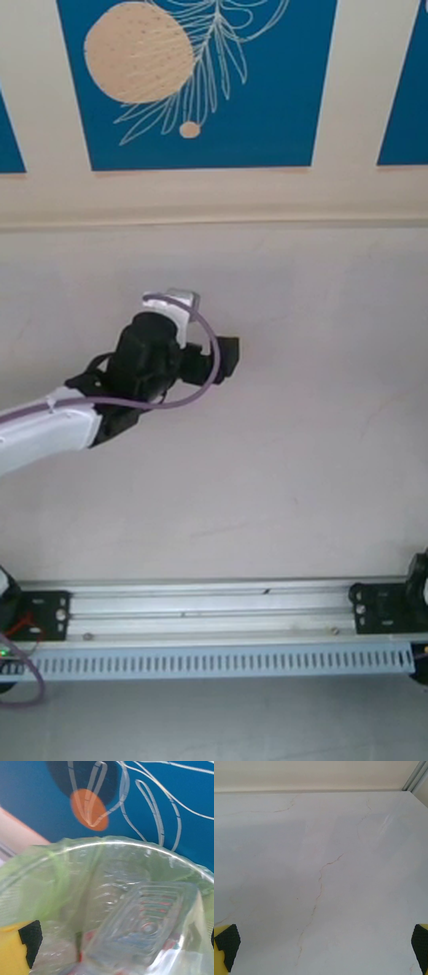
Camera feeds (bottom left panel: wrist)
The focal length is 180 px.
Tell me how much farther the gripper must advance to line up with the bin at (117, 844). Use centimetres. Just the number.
10.8

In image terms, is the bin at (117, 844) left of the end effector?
Yes.

